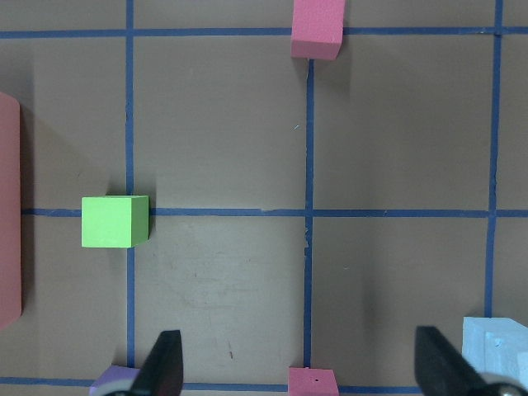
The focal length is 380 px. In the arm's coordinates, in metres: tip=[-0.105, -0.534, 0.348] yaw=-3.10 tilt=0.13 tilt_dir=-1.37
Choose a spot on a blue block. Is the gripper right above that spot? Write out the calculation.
Blue block: pixel (498, 351)
Where the gripper would land: (283, 245)
Gap right in the picture ≈ 0.244 m
Gap up in the picture ≈ -0.120 m
Picture right, in the arm's axes = (cos(yaw), sin(yaw)) = (cos(-3.10), sin(-3.10)) = (-0.999, -0.042)
Picture up, in the arm's axes = (-sin(yaw), cos(yaw)) = (0.042, -0.999)
Move = gap right × picture right + gap up × picture up = 0.244 × (-0.999, -0.042) + (-0.120) × (0.042, -0.999) = (-0.249, 0.110) m
Goal = tip + move = (-0.105, -0.534) + (-0.249, 0.110) = (-0.354, -0.424) m
Length of the move = √((-0.249)² + 0.110²) = 0.272 m
Lined up (within 0.02 m)? 0.272 ≥ 0.02, so no
